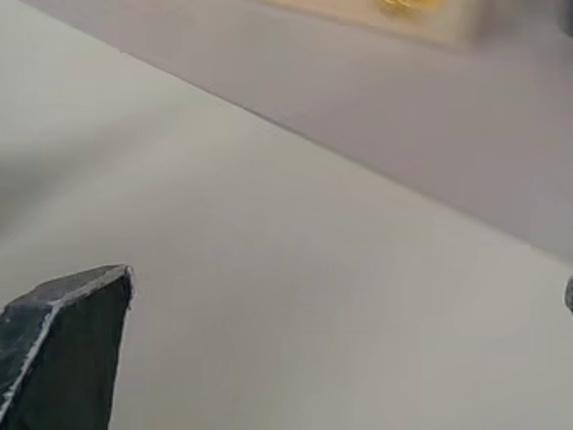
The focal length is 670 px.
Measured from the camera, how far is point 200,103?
1.226ft

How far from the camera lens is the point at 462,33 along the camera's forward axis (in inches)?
17.51

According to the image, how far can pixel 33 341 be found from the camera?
7.0cm

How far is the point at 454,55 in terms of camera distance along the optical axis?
44.7 cm

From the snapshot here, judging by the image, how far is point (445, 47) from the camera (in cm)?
45.2

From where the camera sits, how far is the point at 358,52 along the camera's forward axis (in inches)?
17.28

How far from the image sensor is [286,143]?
0.348 meters
